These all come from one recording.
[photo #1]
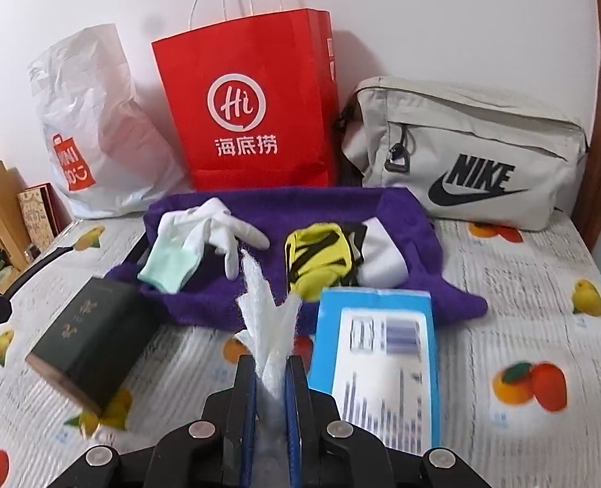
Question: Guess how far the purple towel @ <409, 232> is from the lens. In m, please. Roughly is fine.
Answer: Depth: 0.35 m.

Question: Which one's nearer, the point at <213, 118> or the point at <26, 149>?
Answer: That would be the point at <213, 118>.

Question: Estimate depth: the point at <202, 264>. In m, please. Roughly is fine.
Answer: 0.37 m, roughly.

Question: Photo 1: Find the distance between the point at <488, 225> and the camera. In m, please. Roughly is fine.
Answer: About 0.41 m from the camera.

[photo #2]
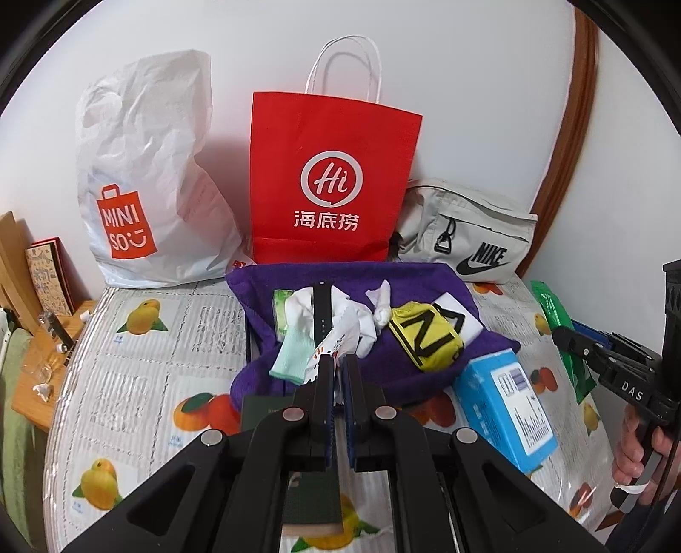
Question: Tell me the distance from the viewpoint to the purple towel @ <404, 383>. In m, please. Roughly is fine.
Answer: Somewhere near 0.26 m.

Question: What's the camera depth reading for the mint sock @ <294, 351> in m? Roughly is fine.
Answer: Roughly 0.27 m.

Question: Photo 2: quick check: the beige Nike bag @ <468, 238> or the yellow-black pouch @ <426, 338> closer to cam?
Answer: The yellow-black pouch is nearer.

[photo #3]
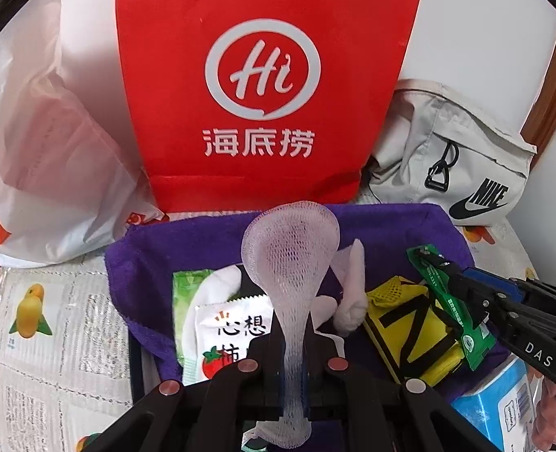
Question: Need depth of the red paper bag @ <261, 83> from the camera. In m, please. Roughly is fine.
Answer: Close to 0.17 m.

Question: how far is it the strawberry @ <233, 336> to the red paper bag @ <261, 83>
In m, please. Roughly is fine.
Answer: approx 0.18 m

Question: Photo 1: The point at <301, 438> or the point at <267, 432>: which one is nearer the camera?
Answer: The nearer one is the point at <301, 438>.

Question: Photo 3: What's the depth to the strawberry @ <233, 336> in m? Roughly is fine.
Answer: I'd estimate 0.14 m.

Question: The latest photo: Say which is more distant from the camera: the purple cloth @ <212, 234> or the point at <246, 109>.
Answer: The more distant is the purple cloth @ <212, 234>.

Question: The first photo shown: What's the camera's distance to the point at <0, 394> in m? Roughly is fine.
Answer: 0.24 m or so.

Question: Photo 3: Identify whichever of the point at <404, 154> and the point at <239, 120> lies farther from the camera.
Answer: The point at <404, 154>, it's more distant.

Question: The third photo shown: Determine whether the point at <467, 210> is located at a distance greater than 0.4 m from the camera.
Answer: no

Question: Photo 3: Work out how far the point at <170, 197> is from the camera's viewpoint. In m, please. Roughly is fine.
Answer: The depth is 0.25 m.

